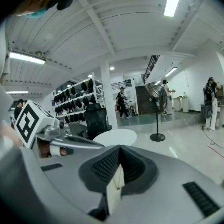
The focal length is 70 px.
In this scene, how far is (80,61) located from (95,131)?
2520 millimetres

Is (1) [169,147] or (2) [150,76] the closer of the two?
(1) [169,147]

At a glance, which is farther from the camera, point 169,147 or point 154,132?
point 154,132

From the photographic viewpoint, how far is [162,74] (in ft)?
10.865

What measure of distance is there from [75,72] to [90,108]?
83.22 inches

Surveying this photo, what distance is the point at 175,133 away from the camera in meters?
1.280

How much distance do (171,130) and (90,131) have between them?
2.325m

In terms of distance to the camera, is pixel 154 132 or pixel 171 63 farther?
pixel 171 63

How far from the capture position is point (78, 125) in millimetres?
1337

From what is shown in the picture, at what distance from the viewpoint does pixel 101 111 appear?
56.53 inches

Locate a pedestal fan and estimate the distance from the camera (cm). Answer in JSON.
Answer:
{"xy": [157, 137], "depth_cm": 138.1}

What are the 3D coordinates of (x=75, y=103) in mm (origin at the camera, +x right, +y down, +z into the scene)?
(-1036, -237, 1780)

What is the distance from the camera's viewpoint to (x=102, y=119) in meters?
1.419

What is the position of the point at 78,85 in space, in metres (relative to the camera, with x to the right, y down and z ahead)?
(-1.013, -0.791, 1.828)

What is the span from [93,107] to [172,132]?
7.465 feet

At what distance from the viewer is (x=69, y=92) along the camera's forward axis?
2.030 m

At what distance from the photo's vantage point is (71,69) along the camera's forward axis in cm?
233.7

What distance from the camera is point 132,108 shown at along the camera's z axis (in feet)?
12.050
